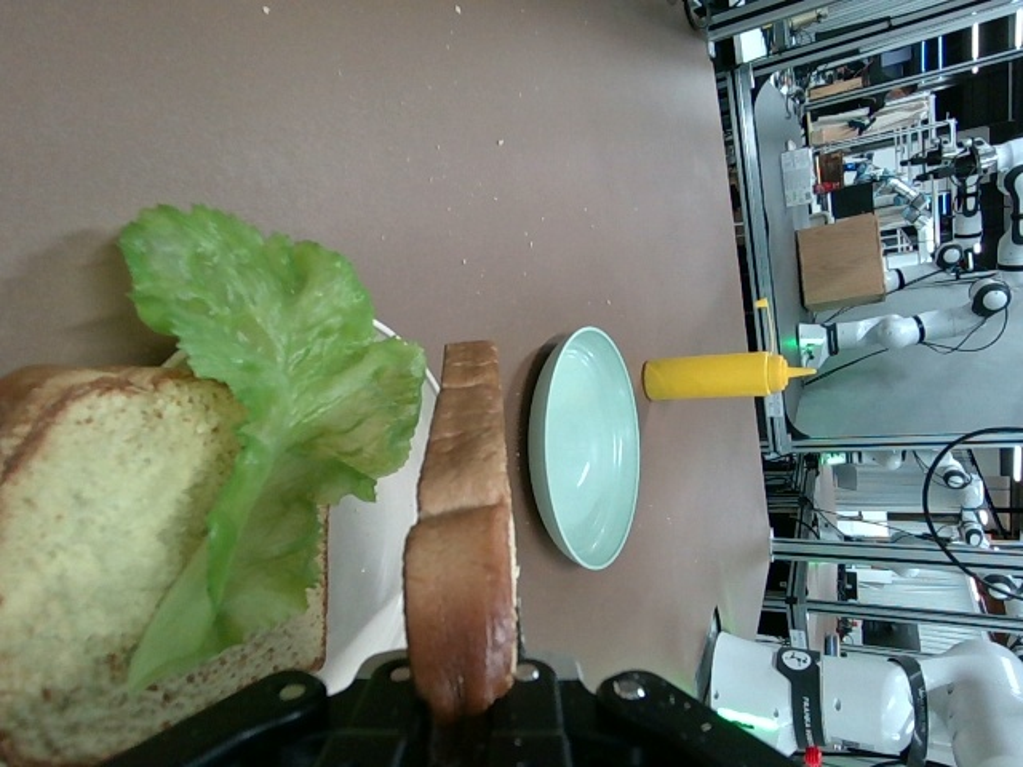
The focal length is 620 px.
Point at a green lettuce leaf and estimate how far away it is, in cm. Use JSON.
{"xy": [267, 315], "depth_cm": 21.5}
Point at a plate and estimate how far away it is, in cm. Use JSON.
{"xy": [584, 424], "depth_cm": 53.8}
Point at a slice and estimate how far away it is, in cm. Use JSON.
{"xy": [459, 547], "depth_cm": 9.8}
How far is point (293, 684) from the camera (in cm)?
11.1
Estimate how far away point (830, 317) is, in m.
2.687
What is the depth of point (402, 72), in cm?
35.6
